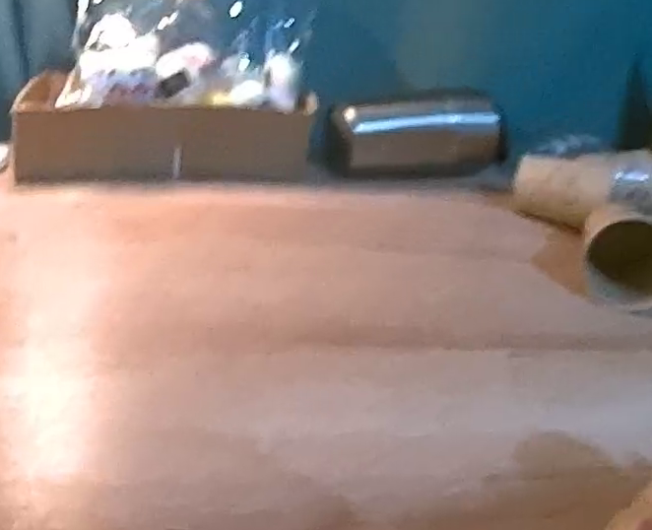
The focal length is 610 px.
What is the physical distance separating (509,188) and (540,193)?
92 millimetres

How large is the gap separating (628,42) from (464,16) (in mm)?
206

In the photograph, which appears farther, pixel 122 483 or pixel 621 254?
pixel 621 254

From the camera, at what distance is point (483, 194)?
560 millimetres

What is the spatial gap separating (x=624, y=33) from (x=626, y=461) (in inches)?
21.60

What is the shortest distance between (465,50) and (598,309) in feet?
1.126

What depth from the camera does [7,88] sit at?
20.41 inches

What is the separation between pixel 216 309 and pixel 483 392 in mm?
152

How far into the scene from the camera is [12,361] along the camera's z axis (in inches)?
10.85

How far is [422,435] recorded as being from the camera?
10.27 inches

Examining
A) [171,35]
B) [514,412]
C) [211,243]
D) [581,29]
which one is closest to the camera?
[514,412]

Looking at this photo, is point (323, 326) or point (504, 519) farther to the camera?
point (323, 326)

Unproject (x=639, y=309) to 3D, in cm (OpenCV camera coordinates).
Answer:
(22.7, 2.6, 39.7)

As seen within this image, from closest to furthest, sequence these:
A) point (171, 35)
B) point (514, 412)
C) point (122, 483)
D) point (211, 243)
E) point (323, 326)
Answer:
point (122, 483), point (514, 412), point (323, 326), point (211, 243), point (171, 35)

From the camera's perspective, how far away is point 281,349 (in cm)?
30.8

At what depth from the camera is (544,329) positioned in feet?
1.171

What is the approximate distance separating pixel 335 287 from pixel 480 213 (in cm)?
20.2

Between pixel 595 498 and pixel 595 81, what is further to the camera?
pixel 595 81

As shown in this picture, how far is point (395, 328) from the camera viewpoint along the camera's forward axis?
1.108ft

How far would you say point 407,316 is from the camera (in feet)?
1.146

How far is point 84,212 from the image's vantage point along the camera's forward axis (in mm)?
432

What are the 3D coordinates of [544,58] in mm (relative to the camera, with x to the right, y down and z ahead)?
(229, -237, 612)

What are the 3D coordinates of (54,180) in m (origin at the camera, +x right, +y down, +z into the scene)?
(-0.233, -0.080, 0.479)
